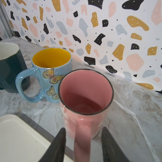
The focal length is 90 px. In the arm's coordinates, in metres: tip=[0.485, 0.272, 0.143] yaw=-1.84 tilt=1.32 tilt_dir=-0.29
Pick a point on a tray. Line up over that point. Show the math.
Tray: at (5, 137)
Where the gripper would land: (82, 136)
Offset right in the picture: about -0.153 m
Offset up in the picture: about 0.033 m
Picture right, in the arm's axes = (cos(yaw), sin(yaw)) = (cos(-1.84), sin(-1.84)) = (-0.266, -0.964)
Picture up, in the arm's axes = (-sin(yaw), cos(yaw)) = (0.964, -0.266)
Move = offset right * picture right + offset up * picture up = -0.153 * (-0.266, -0.964) + 0.033 * (0.964, -0.266) = (0.073, 0.139) m
Target = tip + move = (0.485, 0.272) + (0.073, 0.139) = (0.558, 0.411) m
Length of the move = sqrt(0.073^2 + 0.139^2) = 0.157 m
Lined up before moving (within 0.02 m)? 0.157 >= 0.02, so no
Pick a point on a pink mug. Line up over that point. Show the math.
Pink mug: at (85, 91)
Where the gripper would land: (82, 136)
Offset right in the picture: about 0.007 m
Offset up in the picture: about 0.090 m
Picture right, in the arm's axes = (cos(yaw), sin(yaw)) = (cos(-1.84), sin(-1.84)) = (-0.266, -0.964)
Picture up, in the arm's axes = (-sin(yaw), cos(yaw)) = (0.964, -0.266)
Move = offset right * picture right + offset up * picture up = 0.007 * (-0.266, -0.964) + 0.090 * (0.964, -0.266) = (0.085, -0.031) m
Target = tip + move = (0.485, 0.272) + (0.085, -0.031) = (0.570, 0.241) m
Length of the move = sqrt(0.085^2 + (-0.031)^2) = 0.090 m
Lined up before moving (within 0.02 m)? 0.090 >= 0.02, so no
